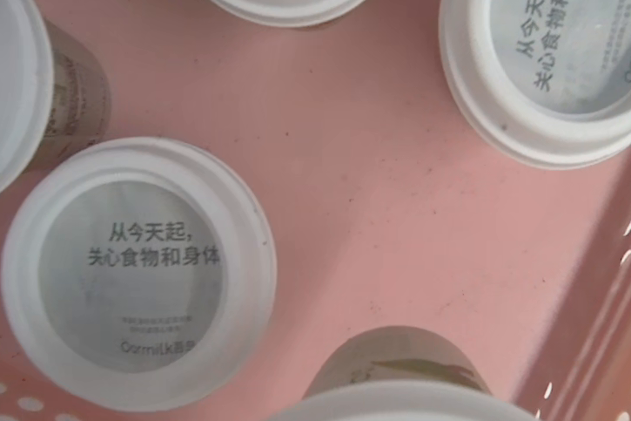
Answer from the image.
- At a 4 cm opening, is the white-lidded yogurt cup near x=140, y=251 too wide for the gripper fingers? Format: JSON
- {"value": true}
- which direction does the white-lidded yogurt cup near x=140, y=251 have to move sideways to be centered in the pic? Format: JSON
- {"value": "right"}
